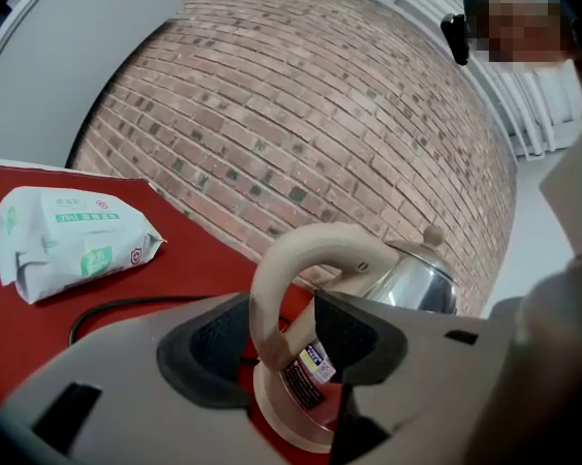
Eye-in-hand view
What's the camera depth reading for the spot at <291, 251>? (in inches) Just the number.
4.1

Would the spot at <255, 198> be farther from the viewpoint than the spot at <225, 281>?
Yes.

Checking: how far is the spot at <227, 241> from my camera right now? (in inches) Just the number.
16.9

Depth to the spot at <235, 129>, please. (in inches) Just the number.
15.0

